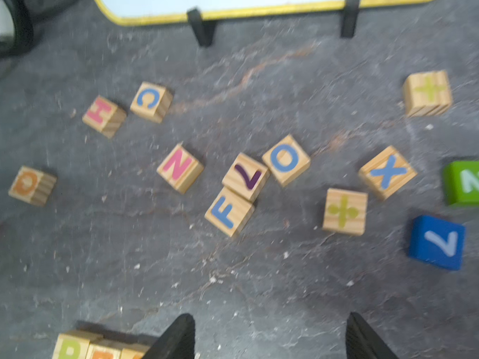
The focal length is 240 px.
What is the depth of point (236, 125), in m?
0.23
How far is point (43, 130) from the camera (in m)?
0.27
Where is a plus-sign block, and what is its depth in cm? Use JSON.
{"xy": [427, 92], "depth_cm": 19.6}
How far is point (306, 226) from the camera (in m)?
0.20
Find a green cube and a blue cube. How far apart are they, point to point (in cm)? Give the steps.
Green cube: at (471, 183), depth ≈ 17.3 cm
Blue cube: at (436, 244), depth ≈ 16.7 cm
Offset in the image plane ≈ 5.1 cm
Depth offset = 17.3 - 16.7 = 0.6 cm
Total distance = √(offset in the image plane² + depth offset²) = √(5.1² + 0.6²) = 5.1 cm
